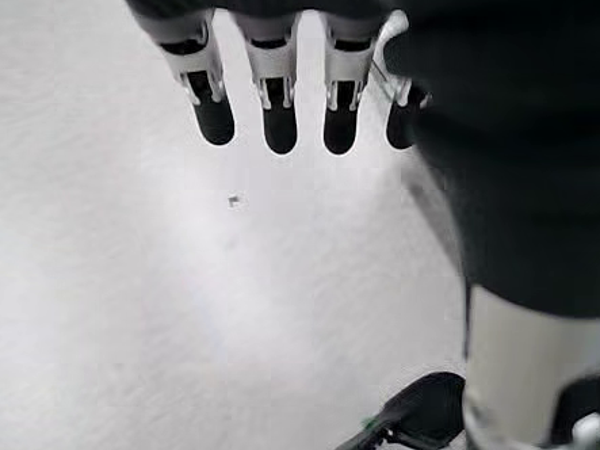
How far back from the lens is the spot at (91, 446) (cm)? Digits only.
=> 41.0
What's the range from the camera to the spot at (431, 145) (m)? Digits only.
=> 0.067
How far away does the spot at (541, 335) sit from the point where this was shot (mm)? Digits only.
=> 68
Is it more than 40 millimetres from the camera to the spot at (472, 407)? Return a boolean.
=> true
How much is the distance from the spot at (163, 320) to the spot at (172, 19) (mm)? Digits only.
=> 431
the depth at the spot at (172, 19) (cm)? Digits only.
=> 9.7
